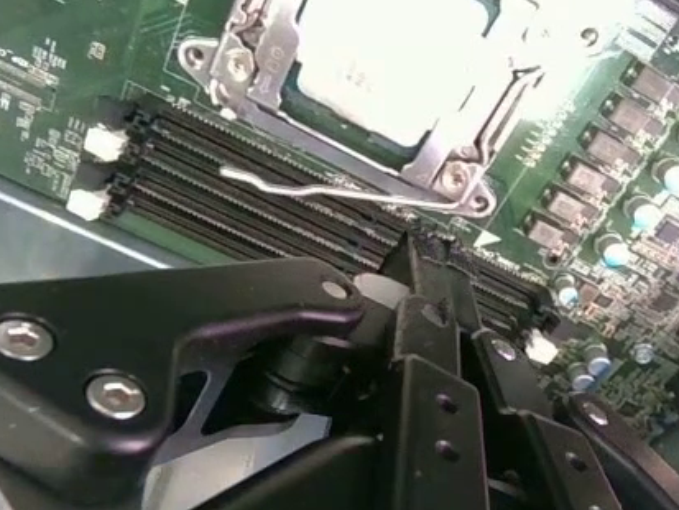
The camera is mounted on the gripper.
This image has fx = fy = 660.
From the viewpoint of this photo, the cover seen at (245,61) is 18 centimeters away.
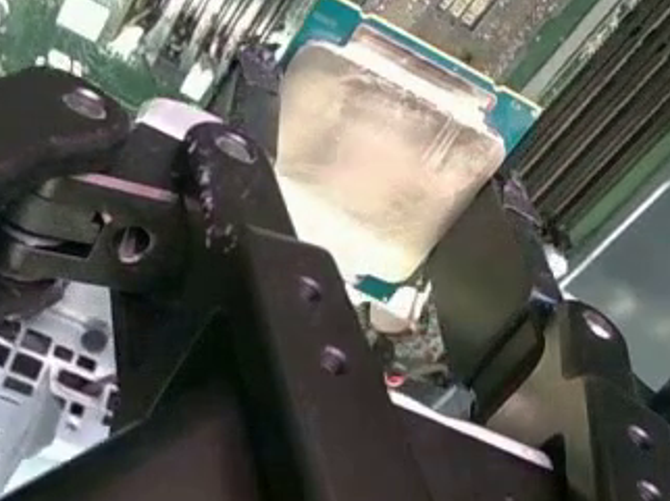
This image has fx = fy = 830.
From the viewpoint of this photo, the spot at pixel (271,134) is 13 centimeters away.
